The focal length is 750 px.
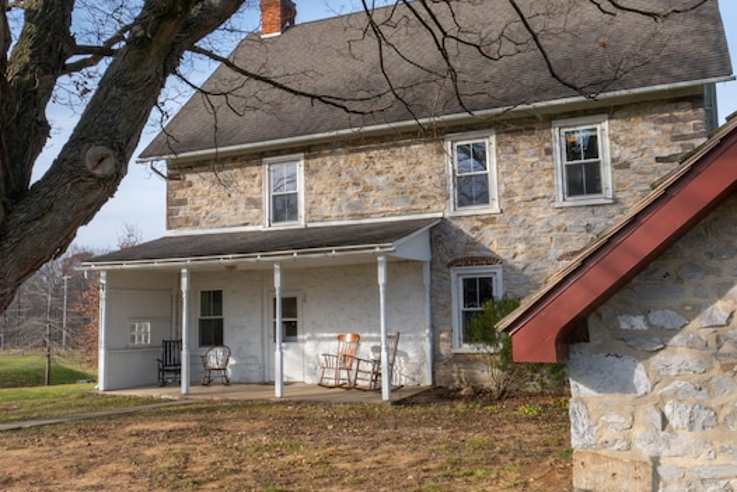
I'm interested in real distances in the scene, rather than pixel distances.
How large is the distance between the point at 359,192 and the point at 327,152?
123 centimetres

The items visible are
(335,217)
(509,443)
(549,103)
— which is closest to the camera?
(509,443)

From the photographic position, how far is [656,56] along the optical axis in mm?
13681

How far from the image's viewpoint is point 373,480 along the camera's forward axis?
792cm

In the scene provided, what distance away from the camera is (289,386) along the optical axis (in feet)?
53.4

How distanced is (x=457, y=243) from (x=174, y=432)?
6.73m

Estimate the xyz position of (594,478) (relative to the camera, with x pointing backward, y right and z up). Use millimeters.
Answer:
(-4341, 1315, -1345)

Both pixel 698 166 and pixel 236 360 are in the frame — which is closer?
pixel 698 166

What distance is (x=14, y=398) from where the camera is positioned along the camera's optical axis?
56.8 feet

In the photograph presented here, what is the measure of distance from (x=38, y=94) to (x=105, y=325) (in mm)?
12552

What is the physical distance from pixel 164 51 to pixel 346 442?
6.35 m

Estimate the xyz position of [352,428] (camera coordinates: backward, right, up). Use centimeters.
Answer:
(-1119, -23, -270)

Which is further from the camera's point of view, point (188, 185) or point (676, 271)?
point (188, 185)

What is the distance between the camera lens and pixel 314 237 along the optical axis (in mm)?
15034

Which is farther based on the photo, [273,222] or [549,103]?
[273,222]

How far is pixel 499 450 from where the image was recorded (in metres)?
9.29

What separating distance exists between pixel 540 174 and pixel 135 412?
28.7ft

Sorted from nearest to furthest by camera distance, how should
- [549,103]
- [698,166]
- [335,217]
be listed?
[698,166] → [549,103] → [335,217]

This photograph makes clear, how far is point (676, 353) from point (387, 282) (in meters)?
11.1

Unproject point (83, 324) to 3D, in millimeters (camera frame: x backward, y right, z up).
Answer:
(-40471, -15268, -4180)

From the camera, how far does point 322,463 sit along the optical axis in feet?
28.7

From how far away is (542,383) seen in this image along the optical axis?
1394 cm

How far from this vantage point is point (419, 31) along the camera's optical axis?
17721 mm
